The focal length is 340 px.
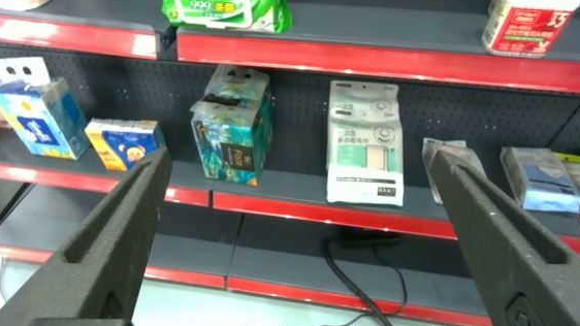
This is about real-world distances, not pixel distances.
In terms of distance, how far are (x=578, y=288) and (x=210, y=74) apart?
2.954 feet

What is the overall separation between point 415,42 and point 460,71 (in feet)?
0.26

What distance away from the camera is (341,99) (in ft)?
2.81

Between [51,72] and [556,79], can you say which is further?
[51,72]

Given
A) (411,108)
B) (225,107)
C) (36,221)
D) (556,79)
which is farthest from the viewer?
(36,221)

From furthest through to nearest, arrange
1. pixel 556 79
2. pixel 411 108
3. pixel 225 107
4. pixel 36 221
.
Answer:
pixel 36 221
pixel 411 108
pixel 225 107
pixel 556 79

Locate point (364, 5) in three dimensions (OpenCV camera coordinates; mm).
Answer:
(131, -276, 602)

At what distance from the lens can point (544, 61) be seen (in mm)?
481

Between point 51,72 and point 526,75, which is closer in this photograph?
point 526,75

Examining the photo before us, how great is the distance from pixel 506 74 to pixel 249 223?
873 millimetres

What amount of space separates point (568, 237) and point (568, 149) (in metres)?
0.30

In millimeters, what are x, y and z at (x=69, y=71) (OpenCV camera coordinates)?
(-636, -264, 947)

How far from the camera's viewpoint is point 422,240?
1153 millimetres

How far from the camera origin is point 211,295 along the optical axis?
111.1 cm

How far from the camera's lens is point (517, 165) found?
2.743 ft

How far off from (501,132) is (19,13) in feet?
3.57

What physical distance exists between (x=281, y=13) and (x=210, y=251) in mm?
805

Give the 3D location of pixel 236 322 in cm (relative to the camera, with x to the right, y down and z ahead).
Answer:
(-17.4, 52.2, 106.5)

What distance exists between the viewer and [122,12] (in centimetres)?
53.9

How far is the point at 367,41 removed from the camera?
1.637ft

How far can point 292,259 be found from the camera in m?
1.08

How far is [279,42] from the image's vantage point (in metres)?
0.51

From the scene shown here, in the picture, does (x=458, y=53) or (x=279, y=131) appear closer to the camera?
(x=458, y=53)
